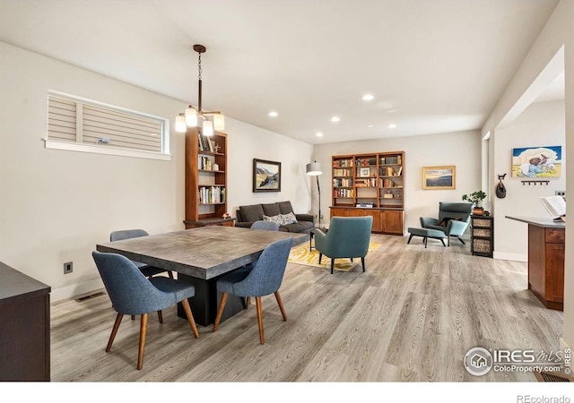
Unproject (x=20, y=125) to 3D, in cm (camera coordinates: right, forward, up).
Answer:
(-264, 272, 75)

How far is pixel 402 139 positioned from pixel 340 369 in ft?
22.0

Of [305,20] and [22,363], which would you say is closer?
[22,363]

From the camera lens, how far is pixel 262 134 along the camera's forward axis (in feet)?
20.6

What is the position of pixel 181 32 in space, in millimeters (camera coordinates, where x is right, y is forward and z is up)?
(-942, 2463, 1512)

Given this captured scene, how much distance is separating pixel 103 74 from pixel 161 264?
2749 mm

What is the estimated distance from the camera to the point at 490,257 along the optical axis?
4.74 m

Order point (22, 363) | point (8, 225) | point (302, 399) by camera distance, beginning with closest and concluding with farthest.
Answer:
point (302, 399), point (22, 363), point (8, 225)

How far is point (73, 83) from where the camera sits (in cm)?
310

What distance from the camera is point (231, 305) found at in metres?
2.63

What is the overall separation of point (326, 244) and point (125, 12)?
131 inches

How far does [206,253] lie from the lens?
2080 millimetres

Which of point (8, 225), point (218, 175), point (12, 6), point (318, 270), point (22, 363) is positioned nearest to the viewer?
point (22, 363)

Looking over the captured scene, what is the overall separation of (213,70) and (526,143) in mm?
4893

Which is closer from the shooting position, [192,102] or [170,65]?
[170,65]

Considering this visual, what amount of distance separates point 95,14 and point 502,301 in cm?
466

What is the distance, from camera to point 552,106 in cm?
427

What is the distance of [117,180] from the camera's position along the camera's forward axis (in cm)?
351

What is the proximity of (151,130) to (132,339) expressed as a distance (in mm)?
2923

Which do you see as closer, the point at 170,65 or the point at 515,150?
the point at 170,65

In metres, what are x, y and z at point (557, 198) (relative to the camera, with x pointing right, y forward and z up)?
(2.96, 3.02, 0.03)

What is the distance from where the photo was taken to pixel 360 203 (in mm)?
7797

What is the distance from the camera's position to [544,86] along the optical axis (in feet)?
9.31
